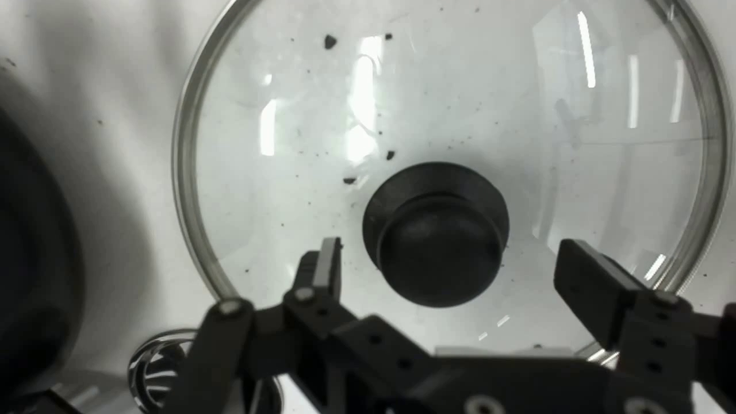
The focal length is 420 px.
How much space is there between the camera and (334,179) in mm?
225

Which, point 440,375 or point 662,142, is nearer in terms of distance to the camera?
point 440,375

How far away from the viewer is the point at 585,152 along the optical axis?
211mm

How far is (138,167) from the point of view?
22.6 cm

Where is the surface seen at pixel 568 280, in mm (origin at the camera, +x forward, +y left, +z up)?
(155, -74, -26)

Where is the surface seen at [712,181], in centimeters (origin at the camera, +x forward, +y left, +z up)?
(21.0, -17.0, 1.3)

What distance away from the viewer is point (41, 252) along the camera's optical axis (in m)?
0.210

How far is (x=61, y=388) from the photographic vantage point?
293mm

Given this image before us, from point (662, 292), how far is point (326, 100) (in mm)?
157

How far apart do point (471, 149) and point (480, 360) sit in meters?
0.137

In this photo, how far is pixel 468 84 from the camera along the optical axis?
0.202 m

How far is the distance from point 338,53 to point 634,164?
157mm

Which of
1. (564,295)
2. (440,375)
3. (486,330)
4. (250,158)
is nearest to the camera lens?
(440,375)

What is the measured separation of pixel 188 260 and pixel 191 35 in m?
0.124

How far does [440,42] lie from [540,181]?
8.7cm

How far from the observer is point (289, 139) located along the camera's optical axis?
0.217 meters

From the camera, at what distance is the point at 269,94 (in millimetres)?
209

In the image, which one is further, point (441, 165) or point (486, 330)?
point (486, 330)

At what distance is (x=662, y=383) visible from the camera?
3.14 inches

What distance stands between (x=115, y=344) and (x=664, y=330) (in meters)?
0.298

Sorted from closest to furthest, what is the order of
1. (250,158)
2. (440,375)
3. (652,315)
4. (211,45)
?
(440,375), (652,315), (211,45), (250,158)

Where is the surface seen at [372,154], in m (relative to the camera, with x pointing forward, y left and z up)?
(0.217, -0.002, 0.028)

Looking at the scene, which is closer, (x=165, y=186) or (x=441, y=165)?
(x=441, y=165)
